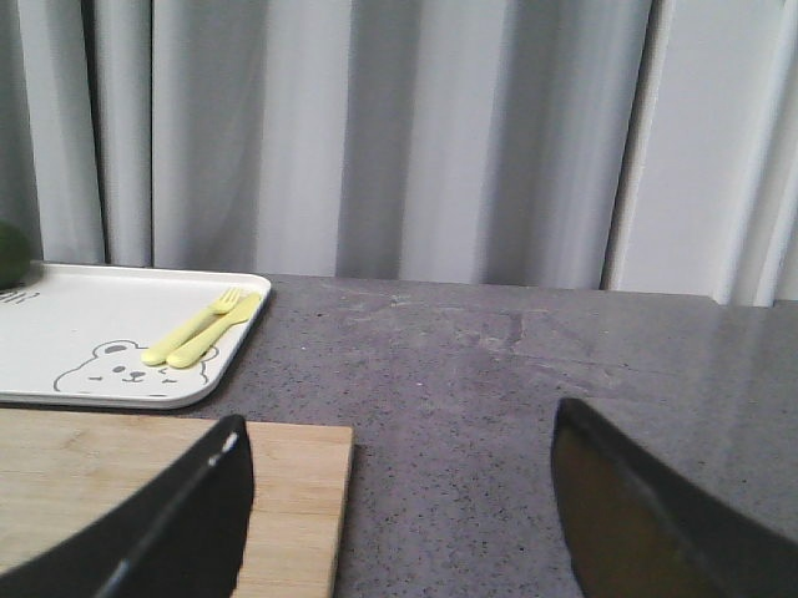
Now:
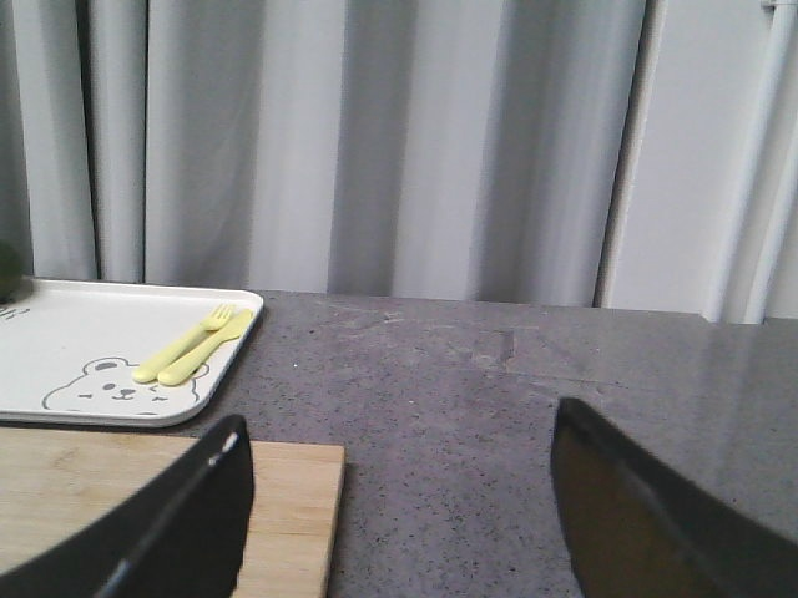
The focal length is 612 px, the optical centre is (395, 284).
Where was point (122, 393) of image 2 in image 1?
[132, 375]
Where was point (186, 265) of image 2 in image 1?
[194, 250]
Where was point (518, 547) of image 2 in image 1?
[526, 526]
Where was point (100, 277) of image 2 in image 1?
[108, 261]
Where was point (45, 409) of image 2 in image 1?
[56, 391]
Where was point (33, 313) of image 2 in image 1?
[42, 297]
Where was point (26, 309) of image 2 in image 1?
[36, 293]
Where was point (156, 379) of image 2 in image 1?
[165, 361]
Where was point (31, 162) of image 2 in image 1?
[38, 146]
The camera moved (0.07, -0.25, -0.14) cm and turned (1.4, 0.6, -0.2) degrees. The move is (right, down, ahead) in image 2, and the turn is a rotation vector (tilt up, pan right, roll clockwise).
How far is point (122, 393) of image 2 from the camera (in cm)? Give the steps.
In image 1: (132, 375)
Lens distortion: small
With the camera's turn undone = (132, 375) rotated by (-1.4, -0.6, 0.2) degrees = (123, 390)
Disparity in y = 390 - 393 = -3 px, too small to triangulate
Depth ≈ 49.1 cm
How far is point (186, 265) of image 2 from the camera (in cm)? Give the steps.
In image 1: (194, 250)
Lens distortion: small
With the camera's turn undone = (194, 250) rotated by (-1.4, -0.6, 0.2) degrees = (187, 264)
Disparity in x = 187 - 186 = 1 px, too small to triangulate
Depth ≈ 76.3 cm
